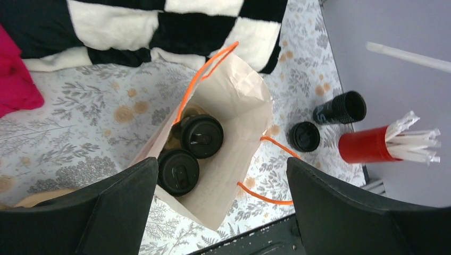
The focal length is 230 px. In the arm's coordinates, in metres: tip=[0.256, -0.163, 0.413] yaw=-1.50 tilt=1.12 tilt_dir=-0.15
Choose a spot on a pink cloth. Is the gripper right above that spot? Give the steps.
Pink cloth: pixel (21, 98)
Spot straight below the gripper: (149, 170)
Error right in the picture ≈ -0.231 m
Error up in the picture ≈ 0.122 m
Picture right, in the arm's axes = (cos(yaw), sin(yaw)) = (cos(-1.50), sin(-1.50)) = (0.071, -0.997)
Picture up, in the arm's axes = (-sin(yaw), cos(yaw)) = (0.997, 0.071)
Move = error right × picture right + error up × picture up = -0.231 × (0.071, -0.997) + 0.122 × (0.997, 0.071) = (0.105, 0.239) m
New position = tip + move = (0.256, -0.163) + (0.105, 0.239) = (0.361, 0.076) m
Distance to move = √(0.105² + 0.239²) = 0.261 m
Lined up (within 0.02 m)? 0.261 ≥ 0.02, so no
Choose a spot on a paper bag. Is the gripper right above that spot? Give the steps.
Paper bag: pixel (229, 92)
Spot straight below the gripper: (149, 170)
Error right in the picture ≈ 0.104 m
Error up in the picture ≈ 0.133 m
Picture right, in the arm's axes = (cos(yaw), sin(yaw)) = (cos(-1.50), sin(-1.50)) = (0.071, -0.997)
Picture up, in the arm's axes = (-sin(yaw), cos(yaw)) = (0.997, 0.071)
Move = error right × picture right + error up × picture up = 0.104 × (0.071, -0.997) + 0.133 × (0.997, 0.071) = (0.140, -0.094) m
New position = tip + move = (0.256, -0.163) + (0.140, -0.094) = (0.396, -0.257) m
Distance to move = √(0.140² + (-0.094)²) = 0.169 m
Lined up (within 0.02 m)? 0.169 ≥ 0.02, so no
